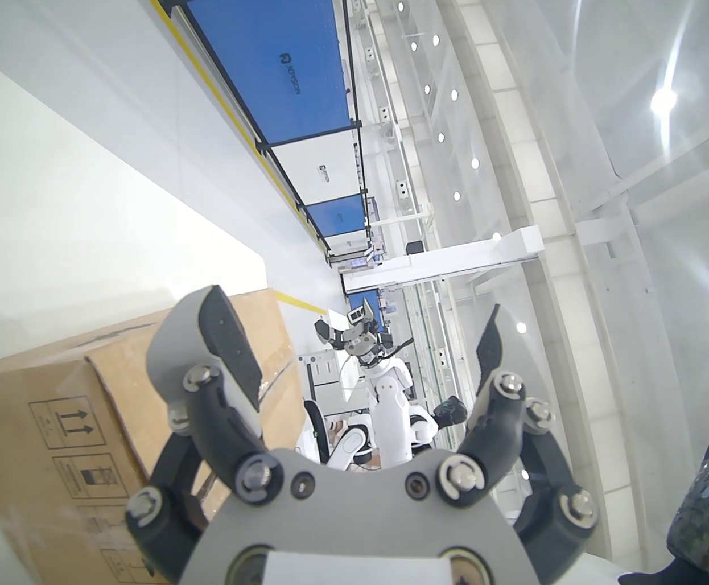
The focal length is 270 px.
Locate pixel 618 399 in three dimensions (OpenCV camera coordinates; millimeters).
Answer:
(4211, 1715, 3969)

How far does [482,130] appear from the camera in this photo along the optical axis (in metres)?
5.095

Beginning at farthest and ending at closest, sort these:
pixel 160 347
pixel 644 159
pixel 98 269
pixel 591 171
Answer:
pixel 591 171 → pixel 644 159 → pixel 98 269 → pixel 160 347

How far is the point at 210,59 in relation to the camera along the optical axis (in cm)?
197.0

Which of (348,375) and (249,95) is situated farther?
(249,95)

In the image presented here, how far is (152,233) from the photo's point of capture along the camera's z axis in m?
0.421

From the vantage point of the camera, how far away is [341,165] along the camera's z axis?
3404 mm

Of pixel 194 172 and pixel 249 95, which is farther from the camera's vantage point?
pixel 249 95

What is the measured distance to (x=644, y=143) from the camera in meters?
2.958

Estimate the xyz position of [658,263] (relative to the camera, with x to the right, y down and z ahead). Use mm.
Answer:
(4041, -391, 3236)

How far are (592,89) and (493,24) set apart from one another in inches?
103.74

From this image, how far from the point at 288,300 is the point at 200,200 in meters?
1.512

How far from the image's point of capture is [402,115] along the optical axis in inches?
256.10

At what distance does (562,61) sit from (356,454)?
19.161 ft

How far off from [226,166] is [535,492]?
2548 millimetres

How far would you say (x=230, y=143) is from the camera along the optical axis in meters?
2.238

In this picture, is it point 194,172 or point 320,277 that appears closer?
point 194,172

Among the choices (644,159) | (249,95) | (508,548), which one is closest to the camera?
(508,548)

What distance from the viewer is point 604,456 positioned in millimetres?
3953

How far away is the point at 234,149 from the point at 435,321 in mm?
6005

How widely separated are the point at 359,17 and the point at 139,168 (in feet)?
24.302

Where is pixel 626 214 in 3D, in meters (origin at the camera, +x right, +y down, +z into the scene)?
(3.830, -1.108, 3.513)

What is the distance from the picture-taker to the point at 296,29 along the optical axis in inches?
72.71
